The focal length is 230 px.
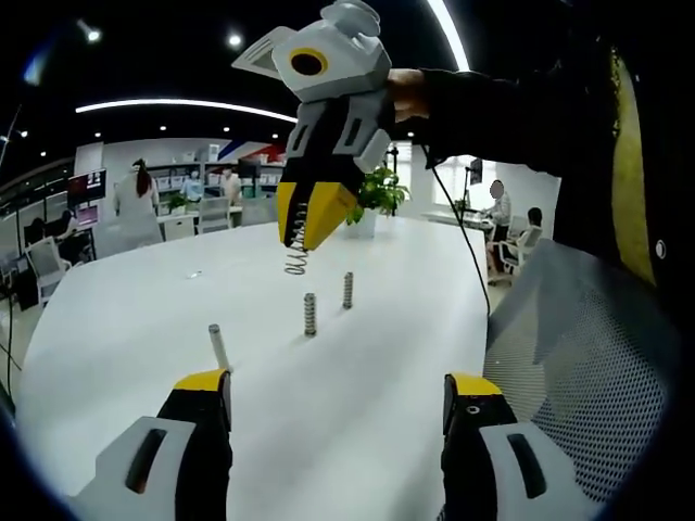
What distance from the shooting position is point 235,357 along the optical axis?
23.4 centimetres

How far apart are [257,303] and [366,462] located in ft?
0.997

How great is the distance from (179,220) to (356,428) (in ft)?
10.088

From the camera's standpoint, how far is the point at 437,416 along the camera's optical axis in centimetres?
16.6

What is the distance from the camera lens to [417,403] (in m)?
0.184

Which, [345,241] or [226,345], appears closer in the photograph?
[226,345]

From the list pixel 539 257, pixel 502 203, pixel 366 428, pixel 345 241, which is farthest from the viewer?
pixel 502 203

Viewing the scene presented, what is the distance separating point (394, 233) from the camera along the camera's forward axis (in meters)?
1.115

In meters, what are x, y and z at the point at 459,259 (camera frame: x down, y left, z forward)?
(-0.030, -0.400, 0.707)

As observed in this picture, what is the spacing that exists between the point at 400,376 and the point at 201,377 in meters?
0.200

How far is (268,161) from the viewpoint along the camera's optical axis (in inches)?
238.56

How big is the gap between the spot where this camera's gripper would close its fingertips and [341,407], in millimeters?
95

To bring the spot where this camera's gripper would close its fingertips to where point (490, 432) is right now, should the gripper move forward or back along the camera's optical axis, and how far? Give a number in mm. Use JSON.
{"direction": "back", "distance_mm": 65}

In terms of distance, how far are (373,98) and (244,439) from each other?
28.5cm

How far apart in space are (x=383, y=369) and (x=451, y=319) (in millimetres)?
169

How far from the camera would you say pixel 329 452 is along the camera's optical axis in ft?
0.444

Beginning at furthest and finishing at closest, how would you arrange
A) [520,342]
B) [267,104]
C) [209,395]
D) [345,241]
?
1. [267,104]
2. [345,241]
3. [520,342]
4. [209,395]

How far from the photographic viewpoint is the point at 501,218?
8.935 feet

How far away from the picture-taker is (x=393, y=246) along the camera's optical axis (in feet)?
2.697

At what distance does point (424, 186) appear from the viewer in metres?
4.949

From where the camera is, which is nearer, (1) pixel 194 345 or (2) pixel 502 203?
(1) pixel 194 345

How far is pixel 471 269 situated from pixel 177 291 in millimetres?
751

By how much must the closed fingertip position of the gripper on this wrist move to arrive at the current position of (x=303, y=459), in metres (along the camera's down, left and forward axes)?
(0.085, 0.032, 0.011)

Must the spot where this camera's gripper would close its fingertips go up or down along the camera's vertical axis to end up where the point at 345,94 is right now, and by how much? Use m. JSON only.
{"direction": "up", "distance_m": 0.197}

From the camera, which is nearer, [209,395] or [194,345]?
[209,395]

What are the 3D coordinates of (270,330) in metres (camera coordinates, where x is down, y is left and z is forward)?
(0.085, 0.098, 0.297)

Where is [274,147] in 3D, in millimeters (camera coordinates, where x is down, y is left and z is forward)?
(-3709, 2064, 6079)
